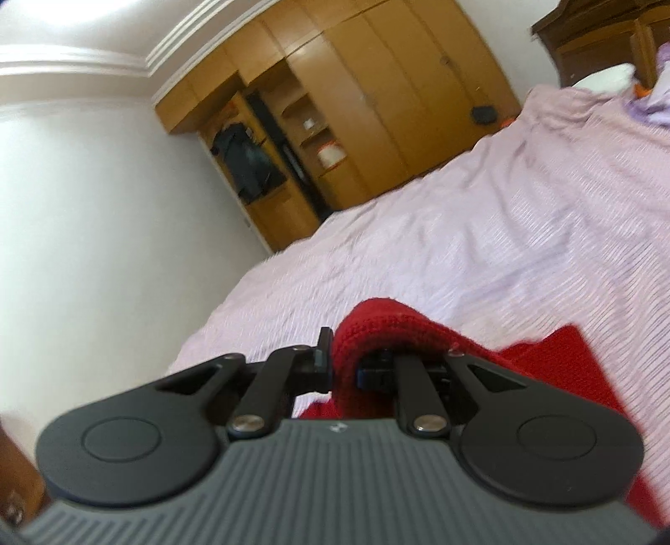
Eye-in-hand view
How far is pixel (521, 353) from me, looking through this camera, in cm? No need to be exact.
Approx. 25 cm.
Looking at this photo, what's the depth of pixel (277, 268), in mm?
Approx. 1210 mm.
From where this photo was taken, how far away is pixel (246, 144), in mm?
Approx. 2875 mm.
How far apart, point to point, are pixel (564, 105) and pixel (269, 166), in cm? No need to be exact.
Approx. 269 cm.
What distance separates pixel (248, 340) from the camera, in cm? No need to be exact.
Approx. 71 cm.
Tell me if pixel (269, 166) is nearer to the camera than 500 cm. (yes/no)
Yes.
